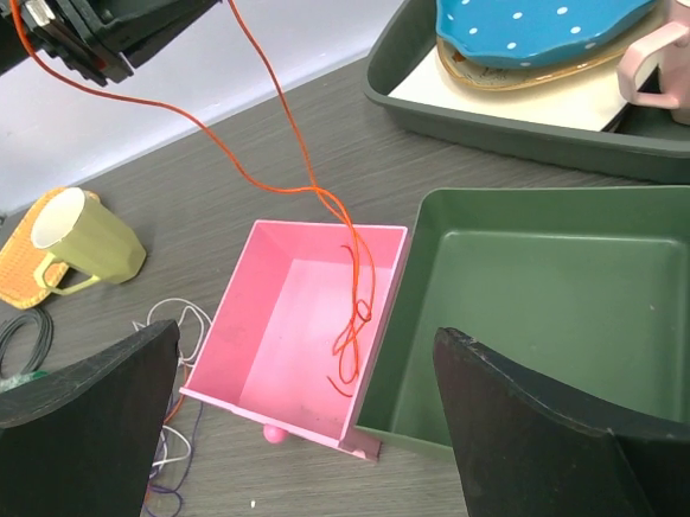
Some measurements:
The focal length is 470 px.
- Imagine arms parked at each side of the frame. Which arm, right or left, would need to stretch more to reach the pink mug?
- Left.
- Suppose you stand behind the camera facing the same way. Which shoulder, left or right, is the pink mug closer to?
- Right.
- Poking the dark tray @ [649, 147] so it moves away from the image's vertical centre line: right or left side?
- Left.
